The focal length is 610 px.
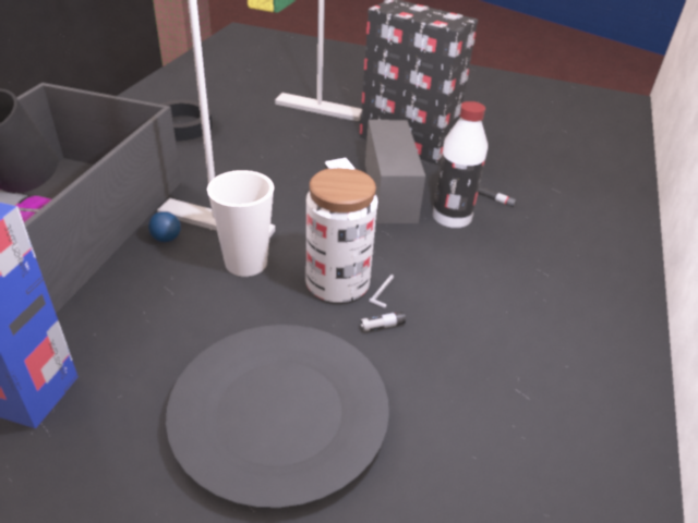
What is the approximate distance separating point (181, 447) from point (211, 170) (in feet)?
1.183

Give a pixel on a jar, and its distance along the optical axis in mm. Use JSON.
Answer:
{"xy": [339, 233], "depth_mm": 653}

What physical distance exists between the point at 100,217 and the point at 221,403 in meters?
0.289

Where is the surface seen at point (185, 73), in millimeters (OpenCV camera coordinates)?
(-320, -370, 1206)

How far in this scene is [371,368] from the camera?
0.630m

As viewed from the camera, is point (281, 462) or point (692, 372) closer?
point (281, 462)

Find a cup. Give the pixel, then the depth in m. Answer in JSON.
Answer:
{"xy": [242, 220], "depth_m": 0.689}

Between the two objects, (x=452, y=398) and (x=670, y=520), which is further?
(x=452, y=398)

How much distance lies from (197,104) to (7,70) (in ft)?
1.295

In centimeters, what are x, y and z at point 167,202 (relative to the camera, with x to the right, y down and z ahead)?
(-25.0, -8.2, 84.5)

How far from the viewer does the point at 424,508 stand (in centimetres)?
53.1

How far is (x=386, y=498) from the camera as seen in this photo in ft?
1.760

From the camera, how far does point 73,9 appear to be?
1.257m

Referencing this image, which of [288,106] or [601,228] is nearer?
[601,228]

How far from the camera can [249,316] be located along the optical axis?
2.296ft

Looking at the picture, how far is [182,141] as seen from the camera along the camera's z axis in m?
1.001

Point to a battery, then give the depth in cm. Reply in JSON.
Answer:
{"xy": [383, 321], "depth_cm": 68.7}

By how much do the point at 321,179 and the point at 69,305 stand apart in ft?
1.057

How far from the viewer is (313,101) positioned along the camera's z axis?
1.110m

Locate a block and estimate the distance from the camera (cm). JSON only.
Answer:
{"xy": [395, 171], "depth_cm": 81.3}

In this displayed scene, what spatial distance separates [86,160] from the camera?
0.926 meters
